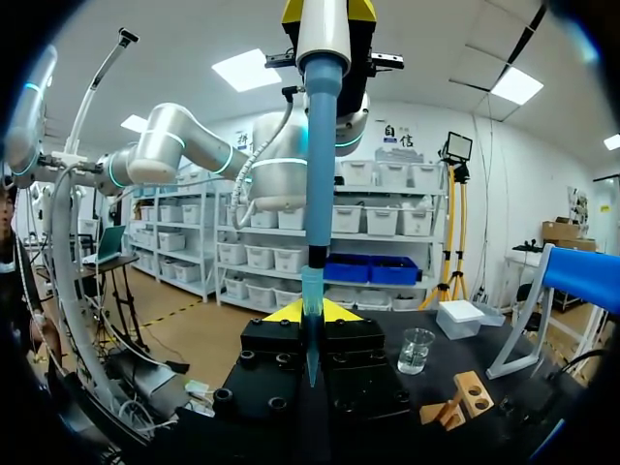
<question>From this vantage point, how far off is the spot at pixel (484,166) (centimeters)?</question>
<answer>About 182.5cm from the camera.</answer>
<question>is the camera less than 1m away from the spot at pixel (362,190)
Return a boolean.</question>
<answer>false</answer>
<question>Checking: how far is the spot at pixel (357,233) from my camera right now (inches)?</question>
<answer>I'd say 67.5in.</answer>
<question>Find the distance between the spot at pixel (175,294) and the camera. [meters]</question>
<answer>Around 2.202m.</answer>
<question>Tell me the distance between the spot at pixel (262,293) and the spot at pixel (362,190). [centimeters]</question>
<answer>They're about 140.0cm apart.</answer>
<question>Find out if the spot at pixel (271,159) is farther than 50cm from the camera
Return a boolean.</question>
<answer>false</answer>
